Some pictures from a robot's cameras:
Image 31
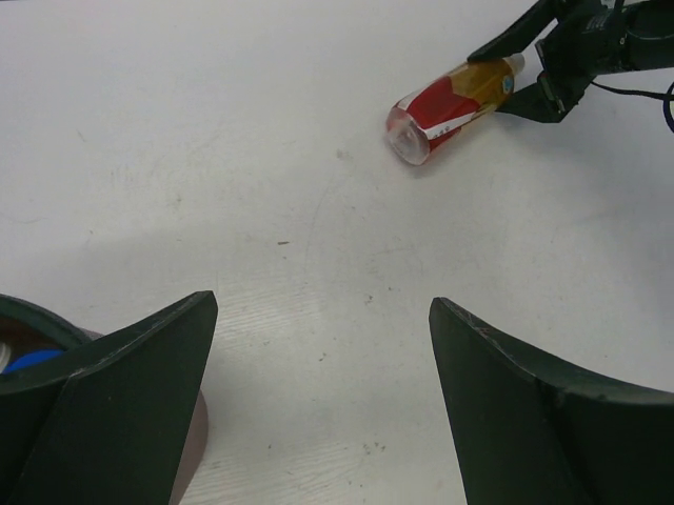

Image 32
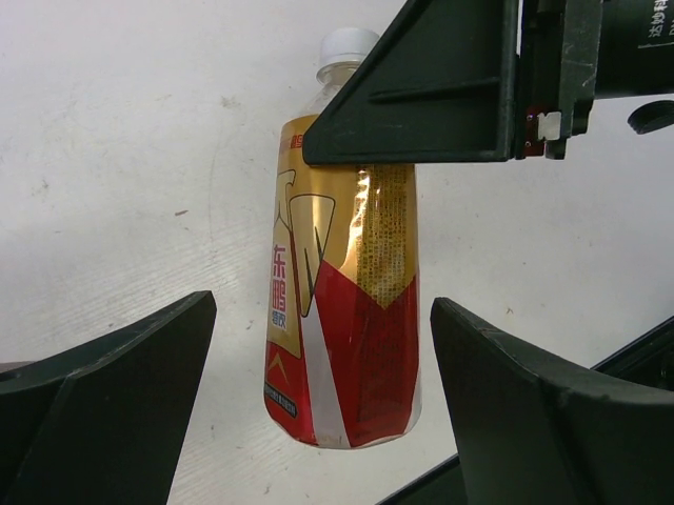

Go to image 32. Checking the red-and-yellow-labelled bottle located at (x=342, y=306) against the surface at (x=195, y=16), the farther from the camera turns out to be the surface at (x=195, y=16).
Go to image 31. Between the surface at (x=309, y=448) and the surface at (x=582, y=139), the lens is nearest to the surface at (x=309, y=448).
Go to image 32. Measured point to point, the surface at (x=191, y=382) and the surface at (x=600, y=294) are 532 mm apart.
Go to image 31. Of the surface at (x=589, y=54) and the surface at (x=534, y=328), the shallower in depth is the surface at (x=589, y=54).
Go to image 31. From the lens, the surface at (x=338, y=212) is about 474 mm away.
